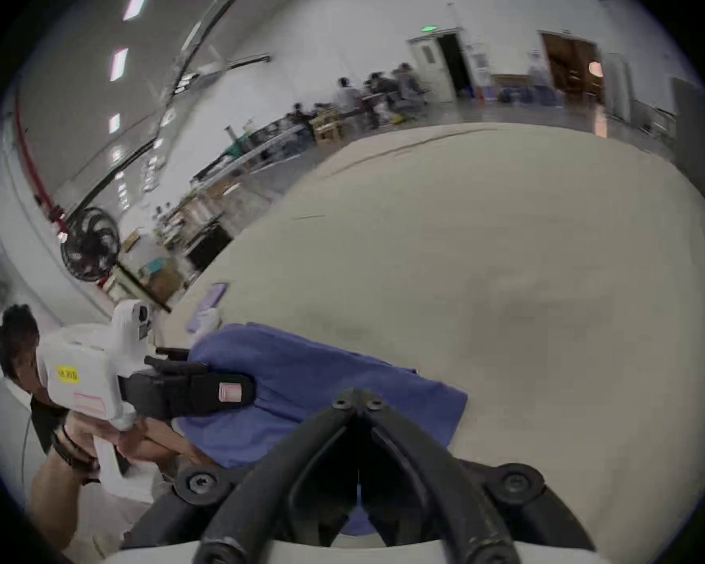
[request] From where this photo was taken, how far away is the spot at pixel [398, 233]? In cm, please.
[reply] 42.4 cm
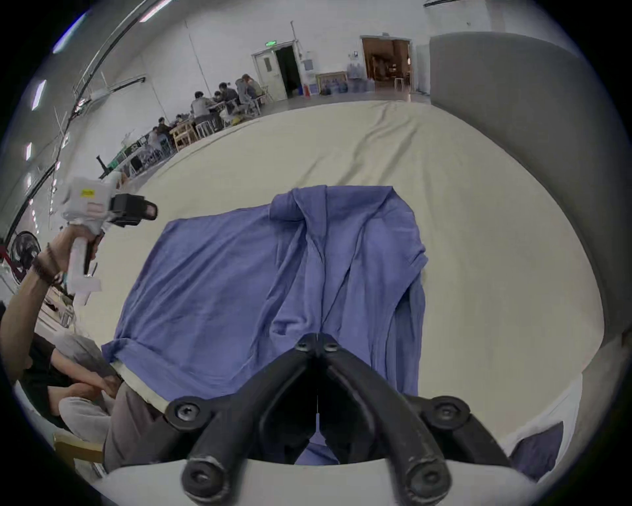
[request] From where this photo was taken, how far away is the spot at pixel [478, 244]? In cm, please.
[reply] 20.8 cm
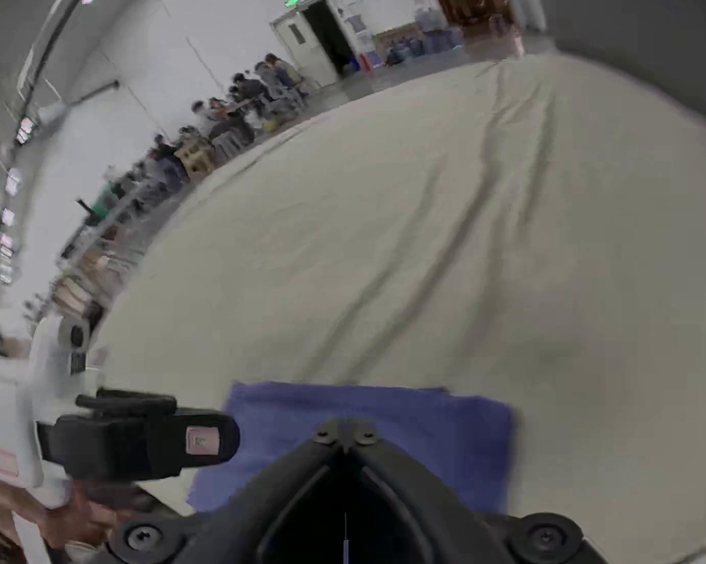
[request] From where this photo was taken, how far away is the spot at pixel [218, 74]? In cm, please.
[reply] 550.5 cm
